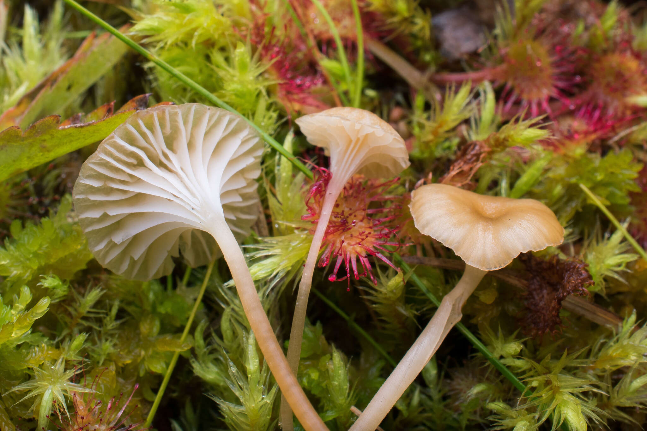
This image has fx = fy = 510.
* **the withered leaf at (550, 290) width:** 0.9 centimeters.
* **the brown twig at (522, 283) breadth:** 0.2 centimeters.
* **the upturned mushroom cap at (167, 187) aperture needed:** 2.3 centimeters.
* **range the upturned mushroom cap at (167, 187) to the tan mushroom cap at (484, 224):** 3.6 centimeters.
